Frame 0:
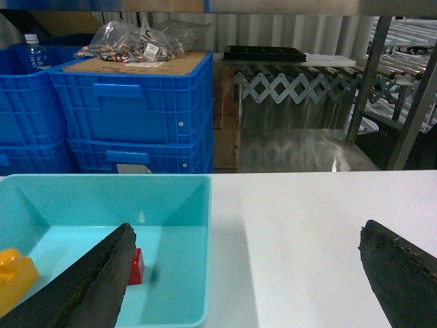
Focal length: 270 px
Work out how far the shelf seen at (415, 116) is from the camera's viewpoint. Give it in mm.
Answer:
968 mm
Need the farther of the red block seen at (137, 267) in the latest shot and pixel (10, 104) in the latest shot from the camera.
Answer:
pixel (10, 104) in the latest shot
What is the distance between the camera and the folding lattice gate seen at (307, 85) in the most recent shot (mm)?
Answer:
1484 mm
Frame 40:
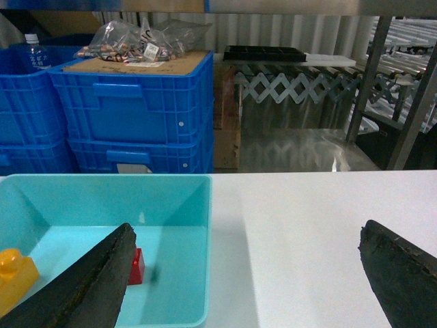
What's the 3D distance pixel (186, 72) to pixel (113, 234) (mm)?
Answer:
602 mm
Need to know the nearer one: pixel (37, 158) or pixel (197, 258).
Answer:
pixel (197, 258)
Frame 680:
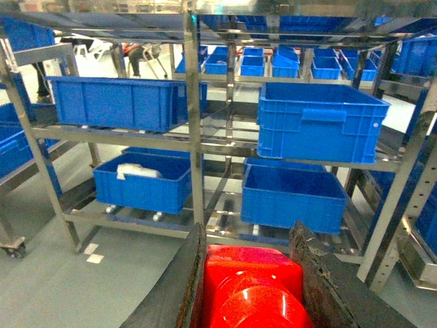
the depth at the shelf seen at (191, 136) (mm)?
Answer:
913 mm
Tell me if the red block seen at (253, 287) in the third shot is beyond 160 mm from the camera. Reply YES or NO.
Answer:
NO
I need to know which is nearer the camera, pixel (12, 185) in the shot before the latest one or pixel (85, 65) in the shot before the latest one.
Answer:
pixel (12, 185) in the shot before the latest one
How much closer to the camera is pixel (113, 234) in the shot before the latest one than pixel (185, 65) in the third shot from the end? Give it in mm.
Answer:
637 mm
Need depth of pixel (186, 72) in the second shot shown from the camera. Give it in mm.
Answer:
636 mm
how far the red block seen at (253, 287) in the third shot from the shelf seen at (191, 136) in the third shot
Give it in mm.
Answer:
859 mm
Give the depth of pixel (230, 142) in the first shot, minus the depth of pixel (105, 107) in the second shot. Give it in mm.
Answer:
481 mm
